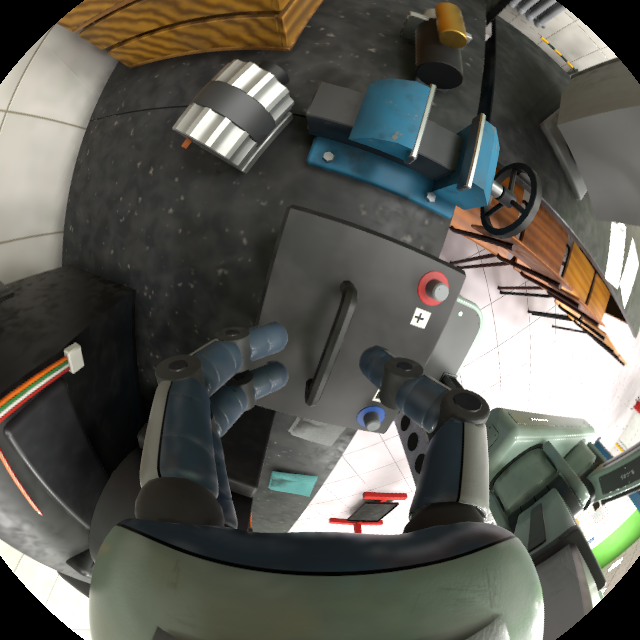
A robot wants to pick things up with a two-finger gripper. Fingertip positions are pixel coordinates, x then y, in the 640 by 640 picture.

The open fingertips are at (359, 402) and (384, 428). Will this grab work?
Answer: Yes

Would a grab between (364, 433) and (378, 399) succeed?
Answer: Yes

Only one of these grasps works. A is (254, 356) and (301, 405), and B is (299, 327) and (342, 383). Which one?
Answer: B

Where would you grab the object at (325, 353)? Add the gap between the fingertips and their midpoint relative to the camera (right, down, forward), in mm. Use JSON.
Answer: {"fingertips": [[310, 334], [347, 345]], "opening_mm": 33, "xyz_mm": [8, 17, 204]}

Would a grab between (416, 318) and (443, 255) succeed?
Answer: Yes

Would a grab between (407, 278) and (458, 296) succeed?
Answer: Yes

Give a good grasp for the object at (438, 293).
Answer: [[424, 308], [442, 268]]

